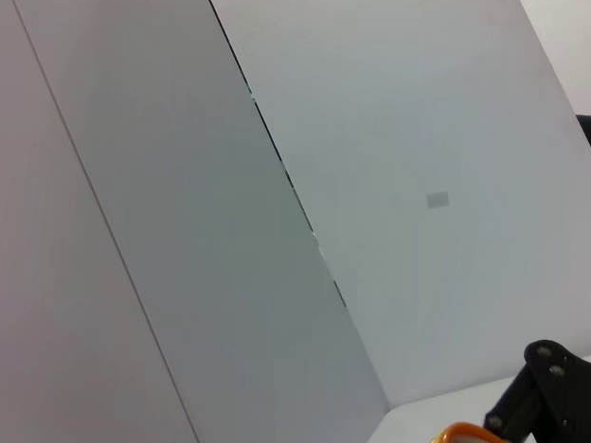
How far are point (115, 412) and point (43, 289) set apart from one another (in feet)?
0.402

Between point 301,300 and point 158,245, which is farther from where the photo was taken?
point 301,300

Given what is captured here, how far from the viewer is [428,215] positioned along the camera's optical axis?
866mm

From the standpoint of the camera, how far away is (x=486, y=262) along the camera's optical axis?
2.758 feet

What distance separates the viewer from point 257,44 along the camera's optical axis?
0.938 metres

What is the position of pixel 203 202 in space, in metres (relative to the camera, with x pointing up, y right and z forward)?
(0.025, -0.117, 0.731)

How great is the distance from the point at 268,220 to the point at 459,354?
35.2cm

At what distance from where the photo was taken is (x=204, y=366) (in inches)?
24.20

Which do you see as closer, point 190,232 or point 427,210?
point 190,232

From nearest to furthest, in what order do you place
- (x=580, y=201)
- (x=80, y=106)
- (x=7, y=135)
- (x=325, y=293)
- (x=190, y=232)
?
(x=7, y=135), (x=80, y=106), (x=190, y=232), (x=580, y=201), (x=325, y=293)

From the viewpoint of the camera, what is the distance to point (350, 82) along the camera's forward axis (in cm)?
88.4

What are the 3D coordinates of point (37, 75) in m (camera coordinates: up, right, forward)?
(0.145, -0.255, 0.574)

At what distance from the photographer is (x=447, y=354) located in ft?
2.893

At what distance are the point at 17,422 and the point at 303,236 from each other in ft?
1.817

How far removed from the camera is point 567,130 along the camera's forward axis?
2.535 ft

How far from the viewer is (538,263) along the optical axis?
2.662ft

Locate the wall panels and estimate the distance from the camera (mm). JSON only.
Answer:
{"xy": [306, 185], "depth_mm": 939}

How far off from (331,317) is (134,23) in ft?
1.657
